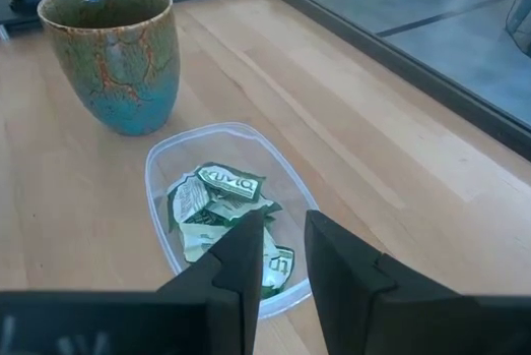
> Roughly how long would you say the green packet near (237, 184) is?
Approximately 53 millimeters.
